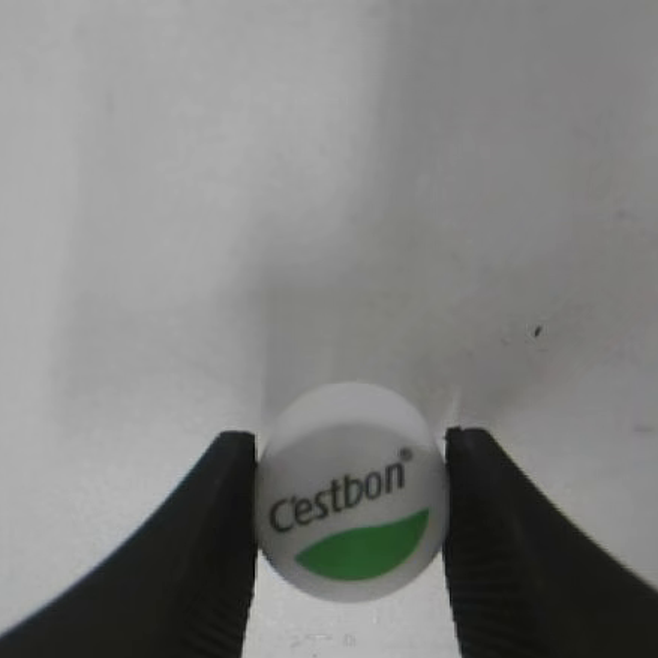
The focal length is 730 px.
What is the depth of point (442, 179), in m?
0.12
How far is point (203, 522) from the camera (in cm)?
8.8
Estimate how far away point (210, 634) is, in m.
0.09
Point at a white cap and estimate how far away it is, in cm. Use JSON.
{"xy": [351, 502], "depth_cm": 10.2}
